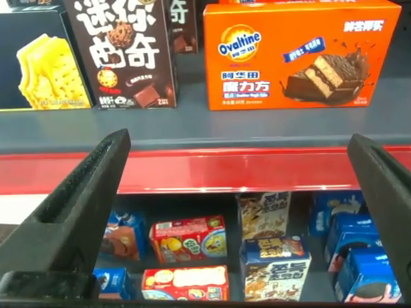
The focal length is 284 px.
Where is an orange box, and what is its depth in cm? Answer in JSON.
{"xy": [298, 56], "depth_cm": 27.6}
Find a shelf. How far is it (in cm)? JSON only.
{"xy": [225, 167], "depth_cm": 26.5}
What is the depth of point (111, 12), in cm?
25.5
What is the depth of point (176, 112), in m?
0.315
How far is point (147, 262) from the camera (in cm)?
62.8
